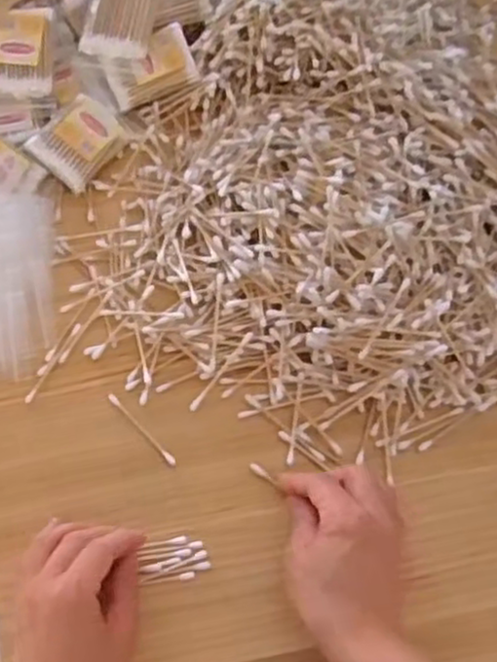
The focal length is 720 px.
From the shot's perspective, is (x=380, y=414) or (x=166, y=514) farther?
(x=380, y=414)

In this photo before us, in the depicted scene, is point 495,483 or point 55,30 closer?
point 495,483

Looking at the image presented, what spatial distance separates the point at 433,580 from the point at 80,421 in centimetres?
26.0

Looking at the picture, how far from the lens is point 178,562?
45.7 centimetres

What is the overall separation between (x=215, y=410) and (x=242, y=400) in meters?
0.020

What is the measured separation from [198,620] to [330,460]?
14.3 cm

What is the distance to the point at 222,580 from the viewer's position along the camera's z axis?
456 mm

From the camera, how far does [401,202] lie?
56.8cm

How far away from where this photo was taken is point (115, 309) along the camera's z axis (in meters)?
0.535

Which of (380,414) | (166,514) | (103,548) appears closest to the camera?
(103,548)

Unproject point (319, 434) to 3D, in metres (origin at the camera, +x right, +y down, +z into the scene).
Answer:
(0.046, 0.074, 0.512)

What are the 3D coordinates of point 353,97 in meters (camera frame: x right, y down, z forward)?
(0.076, -0.179, 0.611)

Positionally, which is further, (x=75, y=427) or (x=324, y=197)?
(x=324, y=197)

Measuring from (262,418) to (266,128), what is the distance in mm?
228

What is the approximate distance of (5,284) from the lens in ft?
1.671

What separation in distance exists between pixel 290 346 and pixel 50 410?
178 millimetres

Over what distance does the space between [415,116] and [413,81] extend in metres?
0.028

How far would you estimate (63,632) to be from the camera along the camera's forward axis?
1.233 ft

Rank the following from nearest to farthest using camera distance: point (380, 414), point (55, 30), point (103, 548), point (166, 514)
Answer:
point (103, 548)
point (166, 514)
point (380, 414)
point (55, 30)

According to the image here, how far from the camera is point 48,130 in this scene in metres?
0.574

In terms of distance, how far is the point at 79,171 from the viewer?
1.887ft

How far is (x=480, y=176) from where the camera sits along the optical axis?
597mm

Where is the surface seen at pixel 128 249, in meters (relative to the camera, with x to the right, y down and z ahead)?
(-0.095, -0.061, 0.557)
